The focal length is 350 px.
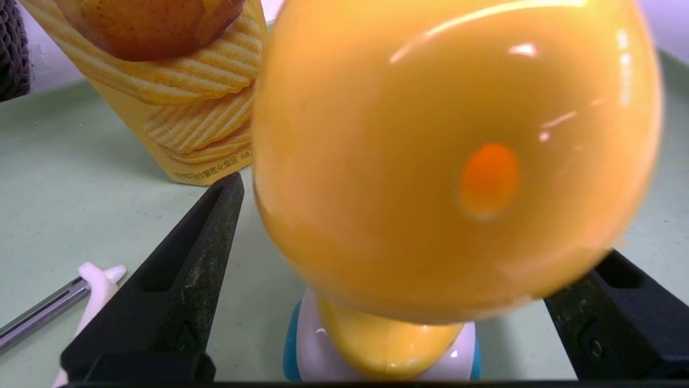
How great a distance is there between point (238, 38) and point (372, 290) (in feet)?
0.308

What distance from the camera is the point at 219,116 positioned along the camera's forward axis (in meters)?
0.132

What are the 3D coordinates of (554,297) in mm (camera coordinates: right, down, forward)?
(56, 27, 91)

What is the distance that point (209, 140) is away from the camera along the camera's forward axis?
13.9 cm

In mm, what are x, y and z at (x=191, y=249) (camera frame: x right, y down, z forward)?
(-38, 13, 87)

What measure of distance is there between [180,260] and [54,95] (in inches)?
6.40

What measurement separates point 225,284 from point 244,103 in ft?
0.232

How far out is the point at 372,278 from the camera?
0.062m

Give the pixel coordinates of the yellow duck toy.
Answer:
[457, 161]

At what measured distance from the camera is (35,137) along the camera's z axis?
178mm

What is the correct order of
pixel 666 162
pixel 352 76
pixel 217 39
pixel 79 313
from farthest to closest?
pixel 666 162, pixel 79 313, pixel 217 39, pixel 352 76

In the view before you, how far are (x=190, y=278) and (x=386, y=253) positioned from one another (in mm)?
46

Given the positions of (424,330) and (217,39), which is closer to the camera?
(424,330)

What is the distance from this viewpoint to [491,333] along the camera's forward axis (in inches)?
4.84

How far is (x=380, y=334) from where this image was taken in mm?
75

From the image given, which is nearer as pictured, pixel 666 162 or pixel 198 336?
pixel 198 336

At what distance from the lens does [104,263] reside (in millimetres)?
141

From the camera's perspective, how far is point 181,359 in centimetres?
6.0
